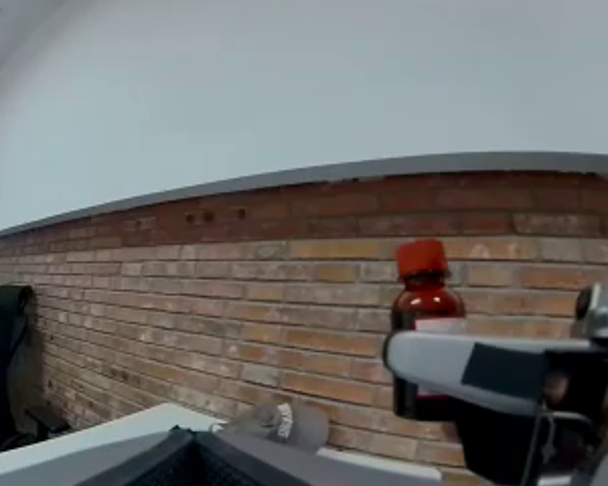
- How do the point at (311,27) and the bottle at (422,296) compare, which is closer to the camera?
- the bottle at (422,296)
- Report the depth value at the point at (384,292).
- ~773 mm
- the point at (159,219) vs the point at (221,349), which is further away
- the point at (159,219)
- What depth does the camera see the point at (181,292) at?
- ~923 mm
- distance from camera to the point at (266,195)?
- ~906 mm
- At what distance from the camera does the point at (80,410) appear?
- ~951 mm
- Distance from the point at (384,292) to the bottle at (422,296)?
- ~610 mm
